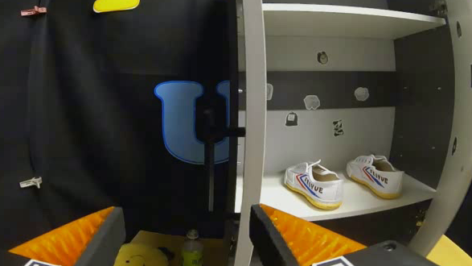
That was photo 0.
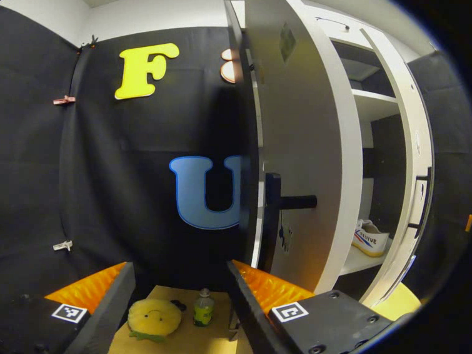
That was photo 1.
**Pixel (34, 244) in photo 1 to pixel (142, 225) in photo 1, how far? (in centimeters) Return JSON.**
{"value_cm": 45.2}

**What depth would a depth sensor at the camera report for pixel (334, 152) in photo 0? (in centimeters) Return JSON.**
{"value_cm": 74.4}

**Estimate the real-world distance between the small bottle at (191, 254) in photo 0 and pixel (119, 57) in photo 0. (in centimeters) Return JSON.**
{"value_cm": 75.5}

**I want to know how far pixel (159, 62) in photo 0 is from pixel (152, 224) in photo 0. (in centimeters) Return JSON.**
{"value_cm": 70.6}

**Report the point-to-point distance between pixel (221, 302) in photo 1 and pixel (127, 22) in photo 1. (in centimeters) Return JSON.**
{"value_cm": 162.8}

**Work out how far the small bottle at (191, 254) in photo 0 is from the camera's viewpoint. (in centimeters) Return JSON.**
{"value_cm": 66.9}

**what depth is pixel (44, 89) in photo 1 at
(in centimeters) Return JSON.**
{"value_cm": 42.8}

